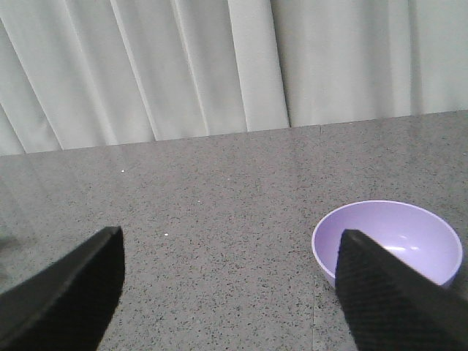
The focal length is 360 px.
Determine whether the round matte lavender-purple plastic bowl is within 20 cm of the end-effector fingertips. True or false?
=> false
